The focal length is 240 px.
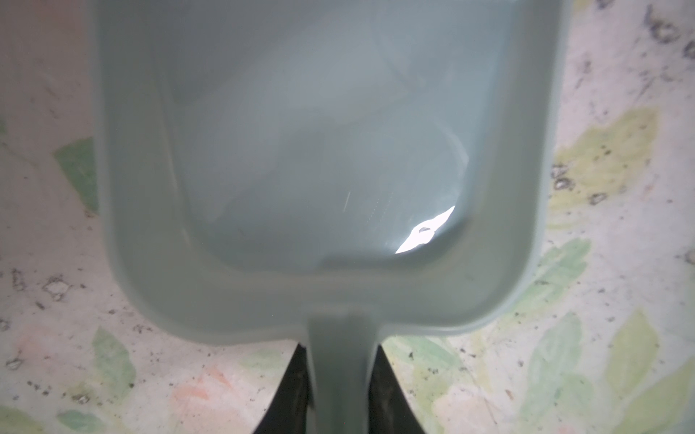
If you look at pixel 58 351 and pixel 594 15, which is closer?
pixel 594 15

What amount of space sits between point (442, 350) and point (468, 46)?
0.115 meters

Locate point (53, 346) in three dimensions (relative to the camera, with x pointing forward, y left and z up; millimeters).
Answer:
(110, 129, -58)

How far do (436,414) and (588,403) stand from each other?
73 millimetres

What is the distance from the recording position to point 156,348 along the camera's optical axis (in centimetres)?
11.0

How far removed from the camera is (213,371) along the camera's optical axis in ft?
0.372

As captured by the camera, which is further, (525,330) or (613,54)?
(525,330)

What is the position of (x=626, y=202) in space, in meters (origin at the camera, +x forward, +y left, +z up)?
(0.094, -0.112, 0.003)

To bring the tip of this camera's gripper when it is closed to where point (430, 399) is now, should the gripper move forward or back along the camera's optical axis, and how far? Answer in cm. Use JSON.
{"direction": "forward", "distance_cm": 2.3}

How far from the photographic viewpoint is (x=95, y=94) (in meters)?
0.085

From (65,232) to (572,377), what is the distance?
22.9 centimetres

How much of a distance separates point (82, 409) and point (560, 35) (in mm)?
250

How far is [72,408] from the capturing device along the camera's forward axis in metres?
0.119

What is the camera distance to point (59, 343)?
0.110 m

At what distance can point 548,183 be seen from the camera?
9.3 centimetres

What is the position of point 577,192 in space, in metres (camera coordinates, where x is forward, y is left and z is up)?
(0.094, -0.092, 0.006)

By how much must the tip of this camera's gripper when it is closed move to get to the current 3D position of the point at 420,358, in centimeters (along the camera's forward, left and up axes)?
(1.7, -3.8, -1.3)

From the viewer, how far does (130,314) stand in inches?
4.18

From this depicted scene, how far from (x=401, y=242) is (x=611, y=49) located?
0.093 metres

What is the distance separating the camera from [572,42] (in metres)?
0.082

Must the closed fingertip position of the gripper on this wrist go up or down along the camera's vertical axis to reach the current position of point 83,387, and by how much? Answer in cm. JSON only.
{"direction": "down", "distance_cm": 2.9}

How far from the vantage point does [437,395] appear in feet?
0.382

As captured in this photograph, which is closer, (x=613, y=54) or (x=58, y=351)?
(x=613, y=54)

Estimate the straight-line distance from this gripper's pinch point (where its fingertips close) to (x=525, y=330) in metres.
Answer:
0.084
